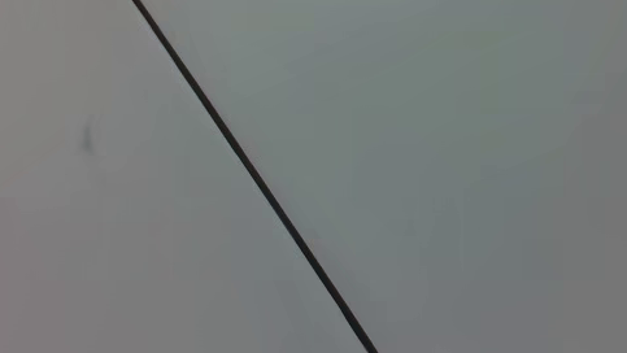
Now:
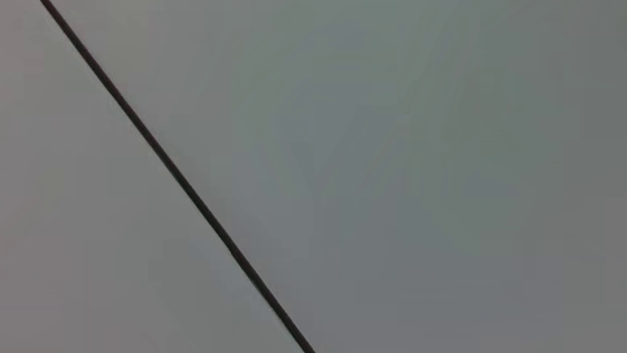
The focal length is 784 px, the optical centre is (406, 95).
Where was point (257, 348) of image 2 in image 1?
out of view
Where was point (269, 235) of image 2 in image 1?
[381, 300]
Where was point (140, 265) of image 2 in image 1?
[258, 322]
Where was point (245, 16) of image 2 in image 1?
[363, 83]
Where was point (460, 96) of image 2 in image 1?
[572, 170]
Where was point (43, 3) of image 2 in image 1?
[178, 66]
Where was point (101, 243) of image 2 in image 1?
[223, 298]
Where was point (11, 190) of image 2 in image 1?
[142, 242]
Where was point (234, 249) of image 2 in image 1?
[347, 312]
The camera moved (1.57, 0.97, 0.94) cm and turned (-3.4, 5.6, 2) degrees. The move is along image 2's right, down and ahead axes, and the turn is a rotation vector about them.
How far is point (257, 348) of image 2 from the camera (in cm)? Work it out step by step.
In image 1: out of view, so can't triangulate
Depth ≈ 30.5 cm
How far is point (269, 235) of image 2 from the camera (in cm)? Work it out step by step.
In image 1: (381, 300)
Lens distortion: small
Without the rotation = (381, 300) rotated by (3.4, -5.6, -2) degrees = (311, 254)
Disparity in x = 311 − 269 = 42 px
Pixels from centre = 311 − 406 = -95 px
Depth = (focal length × move right − pixels from centre × move ahead) ÷ disparity = (784 × 1.57 − (-95) × 0.94) ÷ 42 = (1230.88 − (-89.3)) ÷ 42 = 1320.18 ÷ 42 = 31.4 cm
